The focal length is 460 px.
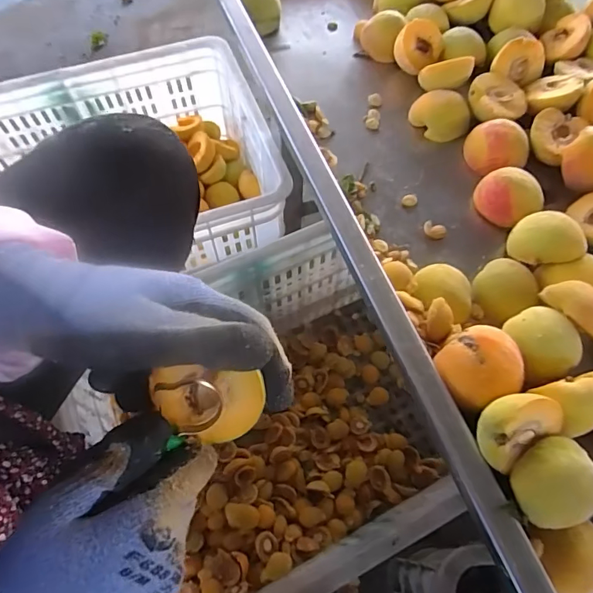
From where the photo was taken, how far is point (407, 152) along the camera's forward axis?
484mm

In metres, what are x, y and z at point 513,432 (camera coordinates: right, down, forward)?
(0.134, 0.085, 0.287)

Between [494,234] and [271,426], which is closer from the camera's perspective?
[494,234]

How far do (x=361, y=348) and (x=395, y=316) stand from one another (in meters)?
0.454

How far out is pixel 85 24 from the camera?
127.2cm

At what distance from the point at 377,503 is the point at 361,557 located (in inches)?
9.64

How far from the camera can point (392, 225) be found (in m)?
0.445

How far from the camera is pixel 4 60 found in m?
1.233

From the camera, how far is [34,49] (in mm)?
1216

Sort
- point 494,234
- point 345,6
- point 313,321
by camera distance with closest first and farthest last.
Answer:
point 494,234
point 345,6
point 313,321

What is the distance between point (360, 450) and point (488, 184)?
43.9 cm

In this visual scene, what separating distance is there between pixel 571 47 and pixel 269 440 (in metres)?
0.618

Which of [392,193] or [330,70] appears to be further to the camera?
[330,70]

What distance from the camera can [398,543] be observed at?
1.420 feet

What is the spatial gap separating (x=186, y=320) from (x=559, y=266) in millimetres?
322

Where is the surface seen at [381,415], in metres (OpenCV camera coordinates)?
(0.139, 0.196, 0.757)

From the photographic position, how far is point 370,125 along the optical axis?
0.503 meters

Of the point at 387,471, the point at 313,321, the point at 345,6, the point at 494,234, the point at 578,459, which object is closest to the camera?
the point at 578,459

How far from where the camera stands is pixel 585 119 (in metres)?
0.455

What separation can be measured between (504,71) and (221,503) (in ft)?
2.034

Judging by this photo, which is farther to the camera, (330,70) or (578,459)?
(330,70)

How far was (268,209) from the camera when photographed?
0.642 metres

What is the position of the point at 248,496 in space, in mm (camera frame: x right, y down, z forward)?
(-65, 269, 620)
